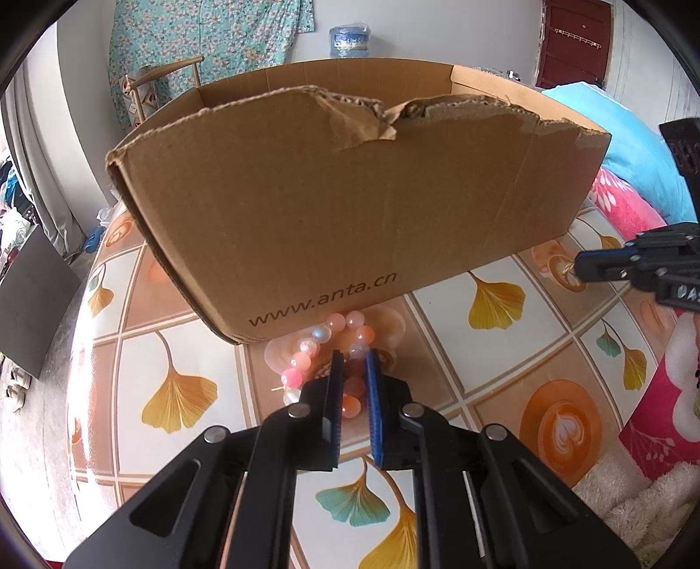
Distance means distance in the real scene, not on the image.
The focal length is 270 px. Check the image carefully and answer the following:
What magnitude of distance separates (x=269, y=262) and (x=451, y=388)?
10.2 centimetres

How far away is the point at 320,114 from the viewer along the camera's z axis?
60 mm

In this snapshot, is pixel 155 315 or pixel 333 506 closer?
pixel 333 506

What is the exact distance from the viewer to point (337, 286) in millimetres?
126

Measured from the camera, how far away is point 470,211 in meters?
0.118

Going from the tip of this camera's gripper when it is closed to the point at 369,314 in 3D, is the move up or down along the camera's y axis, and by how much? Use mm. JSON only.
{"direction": "up", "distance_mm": 24}

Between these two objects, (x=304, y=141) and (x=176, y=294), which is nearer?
(x=304, y=141)

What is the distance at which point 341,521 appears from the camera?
3.33 inches

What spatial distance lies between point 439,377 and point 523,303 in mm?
82

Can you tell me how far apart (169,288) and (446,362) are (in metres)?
0.189

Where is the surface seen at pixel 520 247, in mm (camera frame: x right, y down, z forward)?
(129, -36, 173)

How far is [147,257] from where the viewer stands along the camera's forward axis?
7.30 inches

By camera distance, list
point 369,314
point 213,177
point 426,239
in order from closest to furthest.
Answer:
point 213,177 < point 426,239 < point 369,314

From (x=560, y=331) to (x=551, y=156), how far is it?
0.109m

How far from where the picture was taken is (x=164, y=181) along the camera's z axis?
5.7cm

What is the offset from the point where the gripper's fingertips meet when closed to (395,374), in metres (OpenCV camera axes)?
(0.022, 0.004, -0.003)

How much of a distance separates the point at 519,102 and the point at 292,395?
31.6 cm

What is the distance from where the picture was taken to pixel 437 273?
152 millimetres

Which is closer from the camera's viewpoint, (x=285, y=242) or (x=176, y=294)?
(x=285, y=242)

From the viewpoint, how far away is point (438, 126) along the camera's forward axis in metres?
0.074

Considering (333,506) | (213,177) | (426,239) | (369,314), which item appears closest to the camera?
(213,177)

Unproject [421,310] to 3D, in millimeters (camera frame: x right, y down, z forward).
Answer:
(41, 9, 150)

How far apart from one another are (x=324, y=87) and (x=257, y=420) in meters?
0.295

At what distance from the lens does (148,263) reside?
18.1cm

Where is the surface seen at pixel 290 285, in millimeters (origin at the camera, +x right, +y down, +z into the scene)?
(-25, -4, 113)

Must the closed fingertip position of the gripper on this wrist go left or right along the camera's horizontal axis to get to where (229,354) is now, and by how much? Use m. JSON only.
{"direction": "left", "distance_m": 0.066}

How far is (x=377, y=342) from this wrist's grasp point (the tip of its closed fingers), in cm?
1.9
